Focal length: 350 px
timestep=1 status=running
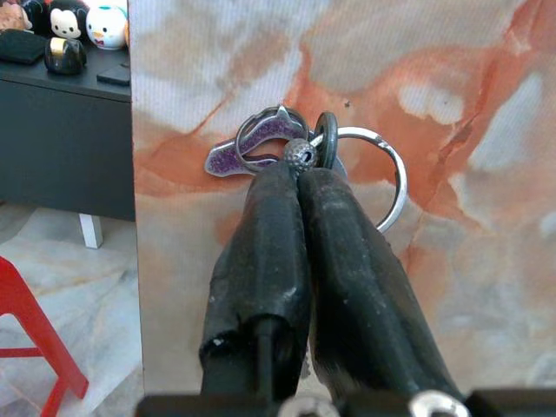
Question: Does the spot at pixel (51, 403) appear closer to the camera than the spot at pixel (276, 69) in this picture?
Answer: no

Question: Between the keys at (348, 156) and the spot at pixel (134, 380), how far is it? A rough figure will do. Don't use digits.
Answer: ninety-one centimetres

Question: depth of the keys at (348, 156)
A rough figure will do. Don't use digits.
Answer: thirteen centimetres

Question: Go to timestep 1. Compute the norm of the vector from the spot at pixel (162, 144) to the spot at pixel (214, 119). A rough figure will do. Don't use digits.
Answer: two centimetres

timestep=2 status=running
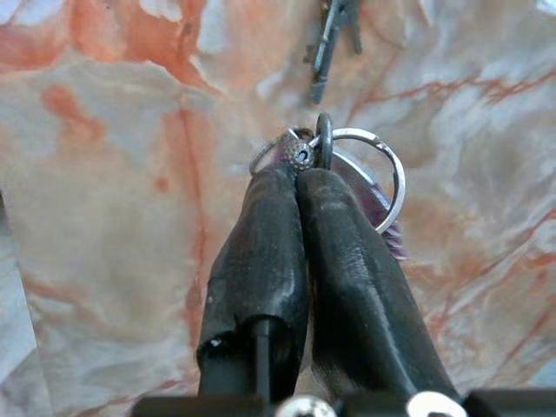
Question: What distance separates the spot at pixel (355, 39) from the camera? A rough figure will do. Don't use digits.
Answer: twenty-four centimetres

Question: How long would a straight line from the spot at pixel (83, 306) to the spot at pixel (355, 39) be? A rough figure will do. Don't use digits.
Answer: thirty-one centimetres

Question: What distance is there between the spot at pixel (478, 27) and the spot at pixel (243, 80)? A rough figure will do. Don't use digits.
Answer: eighteen centimetres

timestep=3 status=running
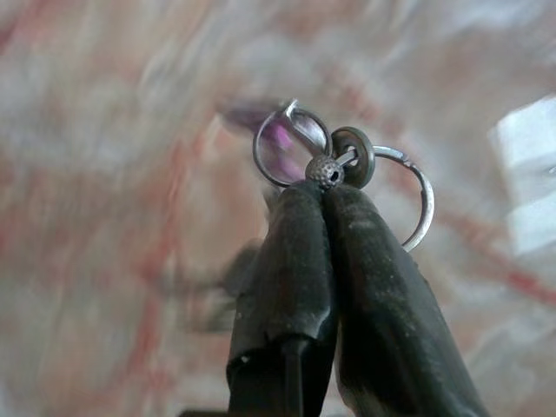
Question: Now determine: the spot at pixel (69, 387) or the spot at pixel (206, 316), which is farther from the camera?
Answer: the spot at pixel (69, 387)

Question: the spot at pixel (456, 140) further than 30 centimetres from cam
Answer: no

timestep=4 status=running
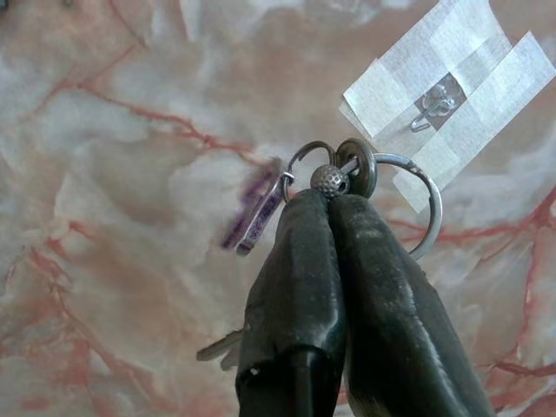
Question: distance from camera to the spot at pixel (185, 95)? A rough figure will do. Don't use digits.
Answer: nineteen centimetres

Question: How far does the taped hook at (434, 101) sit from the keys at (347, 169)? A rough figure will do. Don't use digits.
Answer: fourteen centimetres

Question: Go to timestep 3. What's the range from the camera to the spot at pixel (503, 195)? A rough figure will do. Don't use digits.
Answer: twenty-four centimetres

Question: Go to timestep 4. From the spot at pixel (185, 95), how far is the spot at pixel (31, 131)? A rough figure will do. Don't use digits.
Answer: nine centimetres

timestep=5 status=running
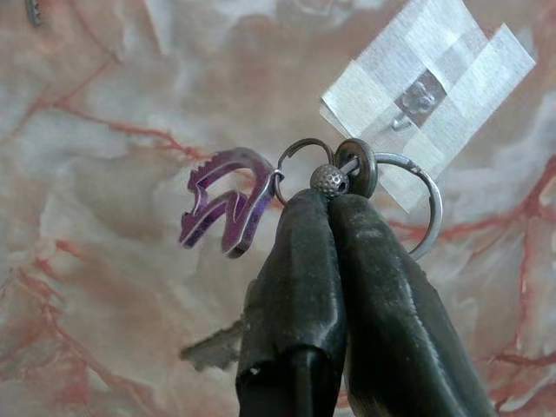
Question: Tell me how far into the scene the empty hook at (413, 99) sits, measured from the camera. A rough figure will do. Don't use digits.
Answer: twenty-one centimetres

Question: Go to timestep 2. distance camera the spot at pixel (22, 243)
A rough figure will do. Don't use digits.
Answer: twenty-six centimetres

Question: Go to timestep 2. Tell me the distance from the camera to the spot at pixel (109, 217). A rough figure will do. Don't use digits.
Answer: twenty-six centimetres

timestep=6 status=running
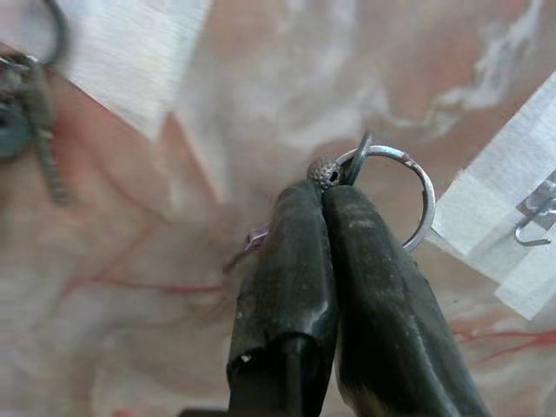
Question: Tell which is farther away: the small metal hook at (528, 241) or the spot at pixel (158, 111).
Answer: the small metal hook at (528, 241)

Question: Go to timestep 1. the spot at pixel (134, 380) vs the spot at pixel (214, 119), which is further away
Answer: the spot at pixel (134, 380)

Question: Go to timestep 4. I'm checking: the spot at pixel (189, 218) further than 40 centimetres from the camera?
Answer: no

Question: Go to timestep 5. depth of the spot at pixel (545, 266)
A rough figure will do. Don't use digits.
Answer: twenty-nine centimetres

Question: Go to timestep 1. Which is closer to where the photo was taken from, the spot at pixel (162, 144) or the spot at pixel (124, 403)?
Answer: the spot at pixel (162, 144)

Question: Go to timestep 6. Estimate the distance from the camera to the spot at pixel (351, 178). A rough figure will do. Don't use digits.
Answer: twelve centimetres

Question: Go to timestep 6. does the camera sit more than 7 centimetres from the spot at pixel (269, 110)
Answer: yes

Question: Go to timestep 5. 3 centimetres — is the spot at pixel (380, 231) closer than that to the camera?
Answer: no

